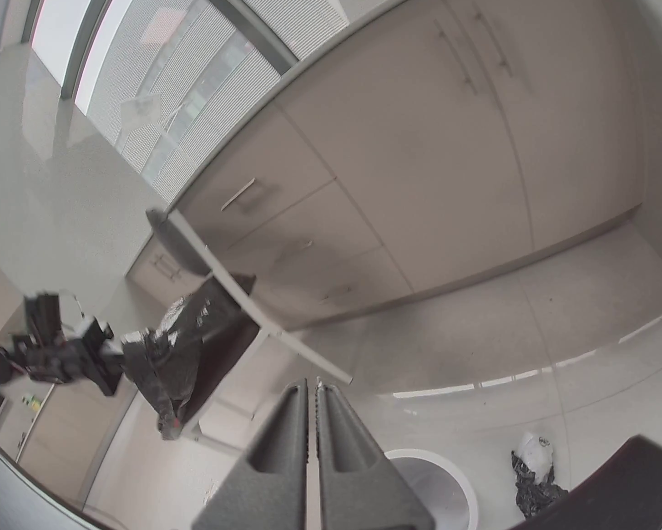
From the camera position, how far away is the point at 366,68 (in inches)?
13.78

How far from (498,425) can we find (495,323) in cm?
28.4

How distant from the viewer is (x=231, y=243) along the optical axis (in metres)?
0.71

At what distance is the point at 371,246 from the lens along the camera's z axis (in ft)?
2.09

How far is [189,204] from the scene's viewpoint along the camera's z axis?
24.56 inches

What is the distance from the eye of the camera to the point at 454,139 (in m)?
0.41

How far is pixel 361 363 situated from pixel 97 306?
1.28m

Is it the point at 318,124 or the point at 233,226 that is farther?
the point at 233,226

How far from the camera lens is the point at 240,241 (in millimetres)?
703

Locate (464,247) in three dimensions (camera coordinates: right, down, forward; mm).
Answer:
(355, -44, 586)

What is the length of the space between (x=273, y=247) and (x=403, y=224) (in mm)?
379

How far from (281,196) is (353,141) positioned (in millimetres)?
223

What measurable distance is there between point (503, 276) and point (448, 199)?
396mm

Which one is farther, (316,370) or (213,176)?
(316,370)

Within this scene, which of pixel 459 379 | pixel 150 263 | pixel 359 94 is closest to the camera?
pixel 359 94

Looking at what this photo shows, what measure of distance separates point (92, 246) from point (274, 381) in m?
1.19

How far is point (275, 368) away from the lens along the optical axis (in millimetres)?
1040

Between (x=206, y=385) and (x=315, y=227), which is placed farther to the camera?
(x=315, y=227)

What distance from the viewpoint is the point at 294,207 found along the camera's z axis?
588mm

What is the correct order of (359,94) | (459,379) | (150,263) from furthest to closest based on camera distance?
(150,263)
(459,379)
(359,94)

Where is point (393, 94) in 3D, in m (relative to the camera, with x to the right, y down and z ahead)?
(0.124, -0.315, 0.376)

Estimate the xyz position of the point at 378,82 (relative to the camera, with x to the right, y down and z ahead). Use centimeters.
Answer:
(9.5, -33.3, 36.5)

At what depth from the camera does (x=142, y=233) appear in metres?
1.14
